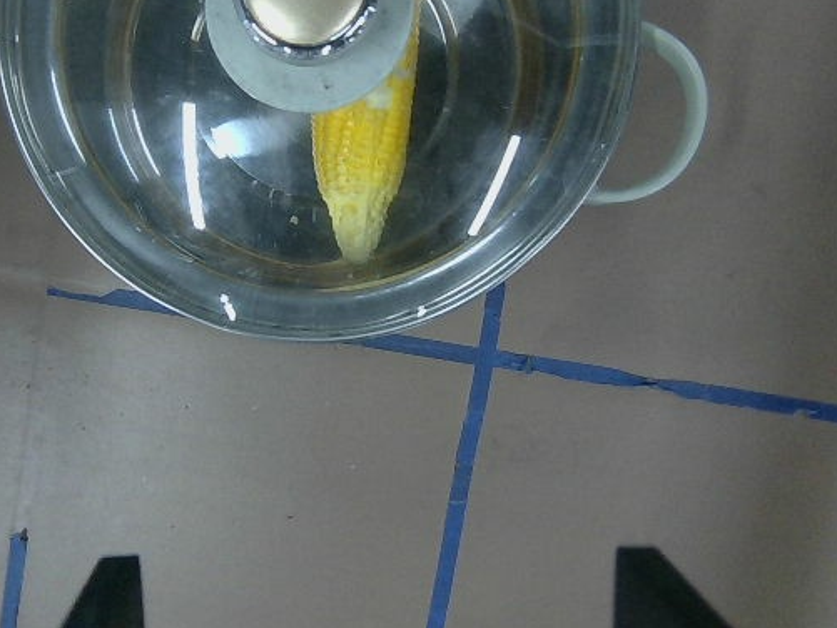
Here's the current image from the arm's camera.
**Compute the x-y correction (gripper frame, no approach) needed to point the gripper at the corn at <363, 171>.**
Right 0.3 inches / up 3.5 inches.

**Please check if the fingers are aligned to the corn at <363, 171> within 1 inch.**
Nope.

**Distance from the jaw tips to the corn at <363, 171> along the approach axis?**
7.4 inches.

